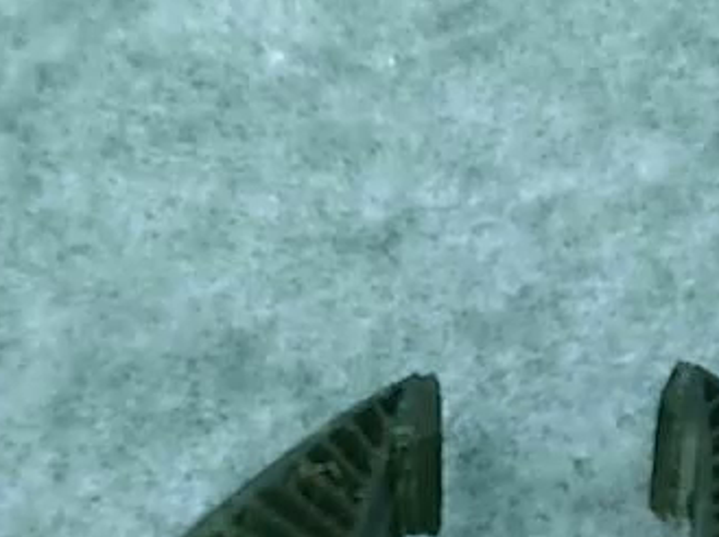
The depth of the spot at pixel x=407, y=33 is 0.127m.
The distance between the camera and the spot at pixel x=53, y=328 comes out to 0.142m.
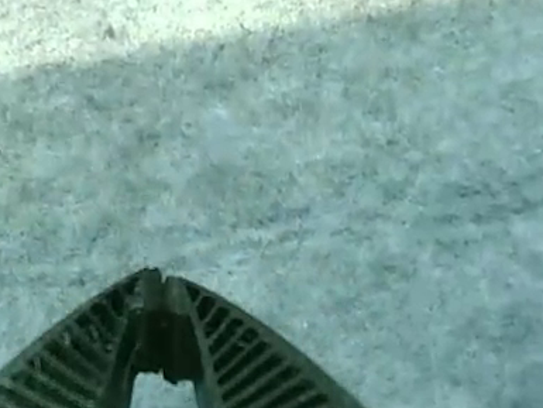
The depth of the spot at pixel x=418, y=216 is 0.156m.
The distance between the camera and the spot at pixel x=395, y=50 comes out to 0.171m.
